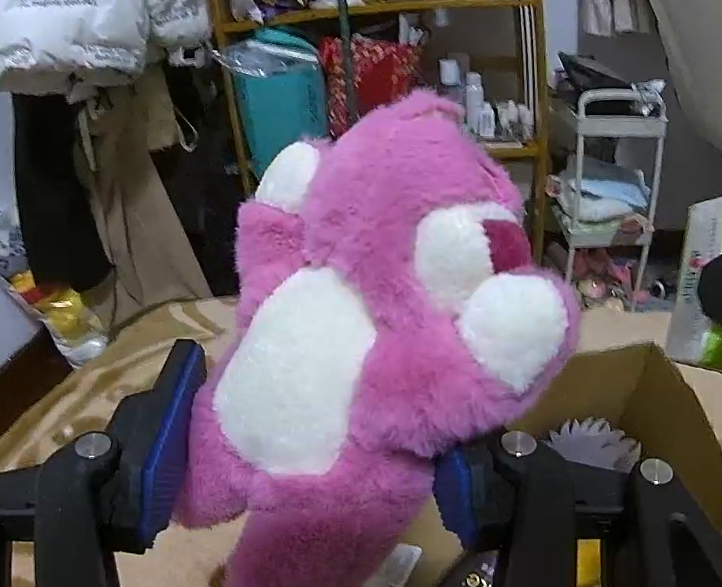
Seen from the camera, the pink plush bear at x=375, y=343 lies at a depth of 8.6 cm.
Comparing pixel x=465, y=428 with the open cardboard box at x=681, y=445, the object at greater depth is the open cardboard box at x=681, y=445.
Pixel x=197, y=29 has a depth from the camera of 80.4 cm.
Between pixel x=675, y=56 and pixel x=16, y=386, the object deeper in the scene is pixel x=16, y=386.
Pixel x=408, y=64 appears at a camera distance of 91.2 cm.
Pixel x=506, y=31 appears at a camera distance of 104.2 cm.
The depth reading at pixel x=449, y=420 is 8.0 cm.
